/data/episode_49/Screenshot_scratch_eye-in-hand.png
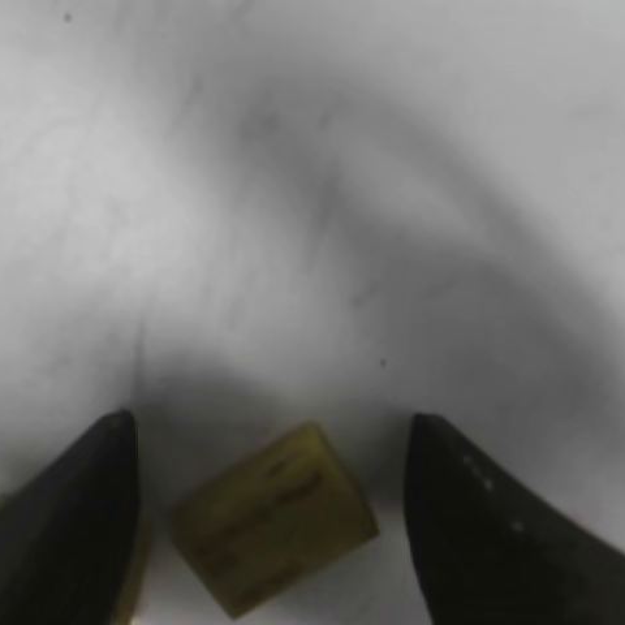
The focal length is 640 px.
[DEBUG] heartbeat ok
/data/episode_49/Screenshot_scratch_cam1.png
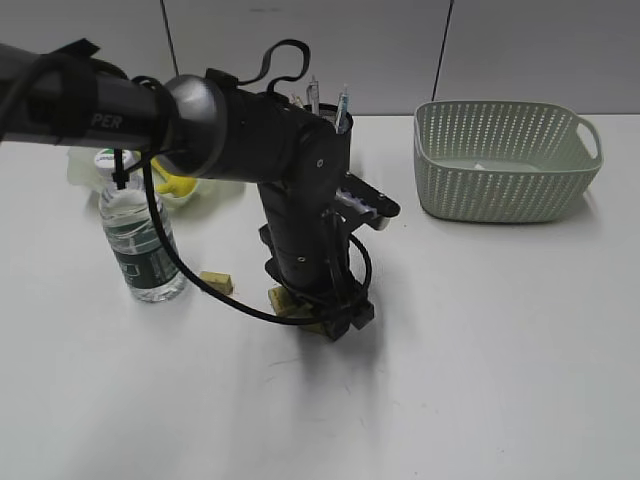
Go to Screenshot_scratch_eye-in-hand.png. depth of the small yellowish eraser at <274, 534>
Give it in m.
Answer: 0.116
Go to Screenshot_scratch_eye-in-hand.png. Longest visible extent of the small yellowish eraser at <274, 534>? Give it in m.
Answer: 0.034
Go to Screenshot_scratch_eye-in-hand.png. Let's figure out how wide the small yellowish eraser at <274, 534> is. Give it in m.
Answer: 0.024
